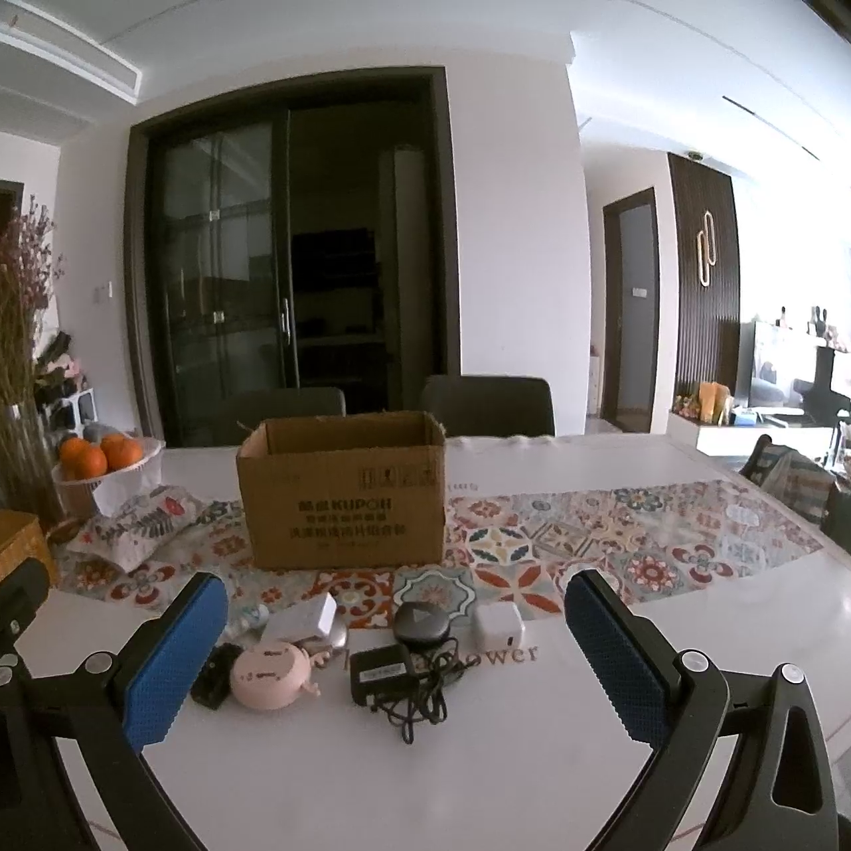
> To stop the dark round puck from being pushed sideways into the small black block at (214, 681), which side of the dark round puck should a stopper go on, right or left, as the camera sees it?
left
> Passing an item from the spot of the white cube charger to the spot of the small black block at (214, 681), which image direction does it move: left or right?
left
